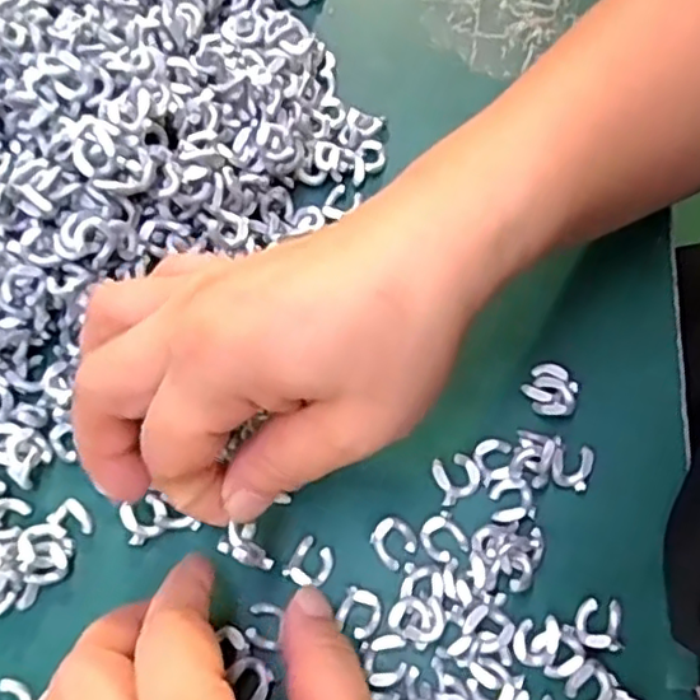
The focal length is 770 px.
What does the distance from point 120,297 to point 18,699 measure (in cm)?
13.8

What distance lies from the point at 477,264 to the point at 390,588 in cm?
11.7

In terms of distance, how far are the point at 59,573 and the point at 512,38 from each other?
0.28m

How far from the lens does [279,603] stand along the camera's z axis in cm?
26.1

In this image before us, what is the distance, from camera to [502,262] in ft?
0.68

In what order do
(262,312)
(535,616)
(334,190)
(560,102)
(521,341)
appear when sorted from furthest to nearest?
(334,190) > (521,341) > (535,616) > (560,102) > (262,312)

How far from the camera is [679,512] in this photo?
9.88 inches

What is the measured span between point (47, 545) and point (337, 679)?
11.8cm

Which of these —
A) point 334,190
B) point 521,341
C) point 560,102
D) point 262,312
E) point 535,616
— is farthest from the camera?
point 334,190

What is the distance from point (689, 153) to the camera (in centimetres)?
22.9

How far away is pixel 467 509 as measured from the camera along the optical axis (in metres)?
0.26

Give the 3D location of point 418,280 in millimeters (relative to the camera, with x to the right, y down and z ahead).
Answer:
(18, -18, 200)

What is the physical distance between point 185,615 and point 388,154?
0.644 feet

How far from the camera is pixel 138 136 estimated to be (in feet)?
0.94

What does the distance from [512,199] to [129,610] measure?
16.8 centimetres

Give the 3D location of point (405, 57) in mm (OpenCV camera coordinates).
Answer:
(25, -127, 336)

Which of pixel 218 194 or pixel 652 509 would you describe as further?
pixel 218 194

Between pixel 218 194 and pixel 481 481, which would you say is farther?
pixel 218 194

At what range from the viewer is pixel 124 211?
0.935ft

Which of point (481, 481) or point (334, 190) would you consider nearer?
point (481, 481)

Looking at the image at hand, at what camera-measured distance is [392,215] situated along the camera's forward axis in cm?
20.7

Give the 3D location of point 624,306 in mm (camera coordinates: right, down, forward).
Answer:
(105, -17, 284)

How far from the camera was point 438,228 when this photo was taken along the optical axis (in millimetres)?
203
